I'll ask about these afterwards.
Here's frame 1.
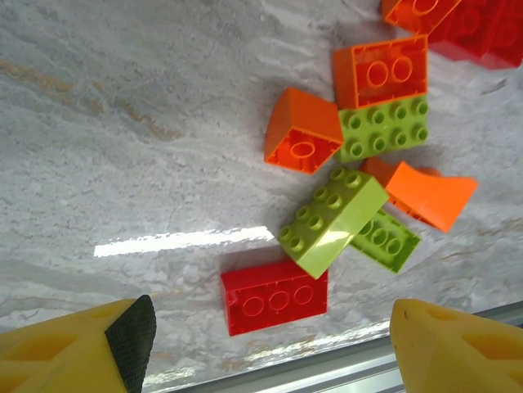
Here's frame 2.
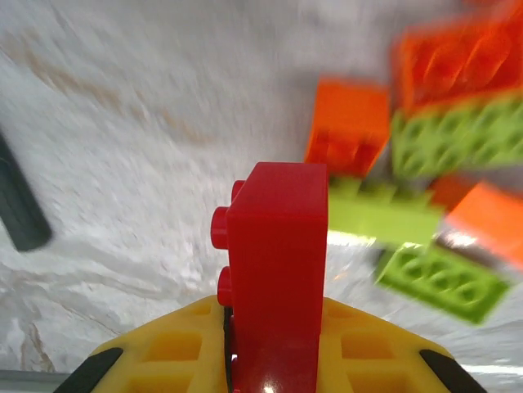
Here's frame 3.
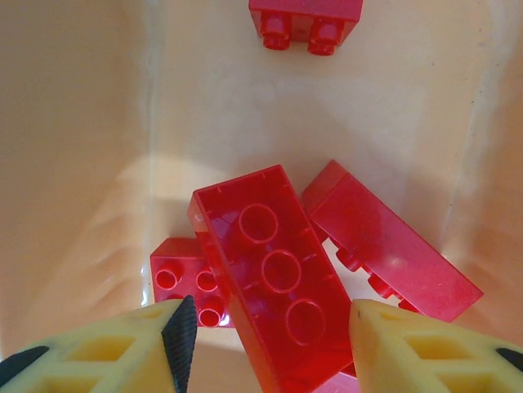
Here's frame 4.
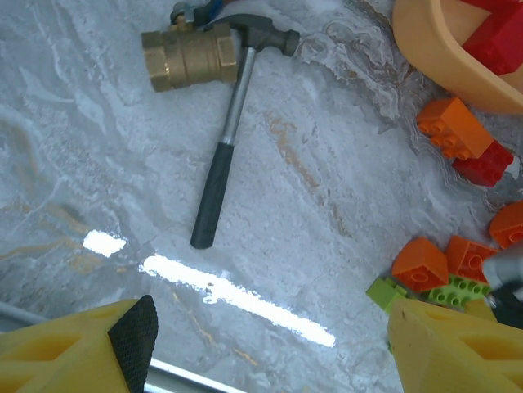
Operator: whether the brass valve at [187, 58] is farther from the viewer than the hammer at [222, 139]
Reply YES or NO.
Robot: NO
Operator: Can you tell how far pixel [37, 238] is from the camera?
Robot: Somewhere near 23.2 centimetres.
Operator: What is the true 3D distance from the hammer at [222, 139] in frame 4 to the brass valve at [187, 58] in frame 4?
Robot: Best guess: 5.9 centimetres.
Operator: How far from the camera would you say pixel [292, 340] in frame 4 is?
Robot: Approximately 28.0 centimetres.
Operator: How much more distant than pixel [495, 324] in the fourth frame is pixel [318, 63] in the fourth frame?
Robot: Pixel [318, 63] in the fourth frame is farther by 17.3 centimetres.
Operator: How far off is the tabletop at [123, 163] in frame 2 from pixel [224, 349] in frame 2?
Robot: About 13.7 centimetres.
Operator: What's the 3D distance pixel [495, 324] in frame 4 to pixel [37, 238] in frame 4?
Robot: Looks like 27.1 centimetres.
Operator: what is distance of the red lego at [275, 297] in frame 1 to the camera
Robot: 19.2 centimetres.
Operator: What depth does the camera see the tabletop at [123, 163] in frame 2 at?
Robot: Its depth is about 17.6 centimetres.
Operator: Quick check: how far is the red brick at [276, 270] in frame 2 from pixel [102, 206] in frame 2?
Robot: My estimate is 15.5 centimetres.
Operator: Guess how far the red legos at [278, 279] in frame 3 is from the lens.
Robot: 10.0 centimetres, roughly.
